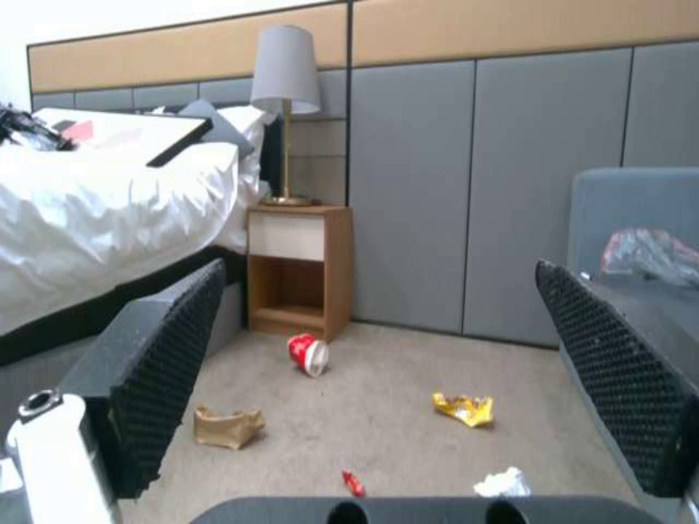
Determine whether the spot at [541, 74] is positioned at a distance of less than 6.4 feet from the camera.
yes
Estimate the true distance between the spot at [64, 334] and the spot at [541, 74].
5 feet
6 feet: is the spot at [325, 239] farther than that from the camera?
no
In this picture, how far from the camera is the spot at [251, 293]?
5 feet
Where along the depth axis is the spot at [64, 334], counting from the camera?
3 feet
